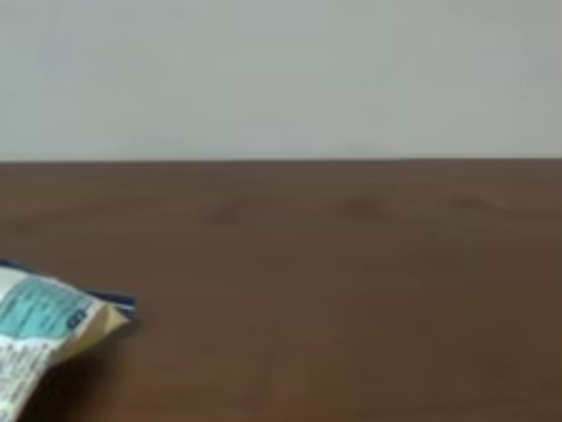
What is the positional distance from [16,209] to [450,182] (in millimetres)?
301

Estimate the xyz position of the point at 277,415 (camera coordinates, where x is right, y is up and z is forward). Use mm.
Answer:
(-2, -92, 359)

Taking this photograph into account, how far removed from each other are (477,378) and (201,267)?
0.17m

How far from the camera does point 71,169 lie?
0.60 meters

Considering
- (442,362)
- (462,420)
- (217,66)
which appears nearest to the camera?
(462,420)

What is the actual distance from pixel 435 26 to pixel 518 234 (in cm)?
16.1

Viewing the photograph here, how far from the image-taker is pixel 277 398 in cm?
37.0

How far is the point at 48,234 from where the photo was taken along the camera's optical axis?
50.8 cm

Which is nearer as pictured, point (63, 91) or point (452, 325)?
point (452, 325)

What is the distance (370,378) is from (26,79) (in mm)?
343

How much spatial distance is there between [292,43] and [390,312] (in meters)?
0.23

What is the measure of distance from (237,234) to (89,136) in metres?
0.16

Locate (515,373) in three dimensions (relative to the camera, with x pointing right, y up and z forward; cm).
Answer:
(11.1, -7.8, 39.0)

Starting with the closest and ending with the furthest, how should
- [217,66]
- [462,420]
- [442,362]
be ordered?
[462,420] < [442,362] < [217,66]

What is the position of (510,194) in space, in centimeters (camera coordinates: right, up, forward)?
(15.6, 1.0, 57.3)

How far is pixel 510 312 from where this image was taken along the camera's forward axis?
0.44 metres

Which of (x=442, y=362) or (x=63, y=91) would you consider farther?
(x=63, y=91)

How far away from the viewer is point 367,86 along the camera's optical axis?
59.9cm

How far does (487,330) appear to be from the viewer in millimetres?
423

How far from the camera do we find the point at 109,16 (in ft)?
1.85

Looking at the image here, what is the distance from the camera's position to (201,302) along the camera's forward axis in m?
0.44

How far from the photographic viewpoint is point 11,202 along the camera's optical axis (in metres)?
0.55

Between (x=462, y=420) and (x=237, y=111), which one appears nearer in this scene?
(x=462, y=420)
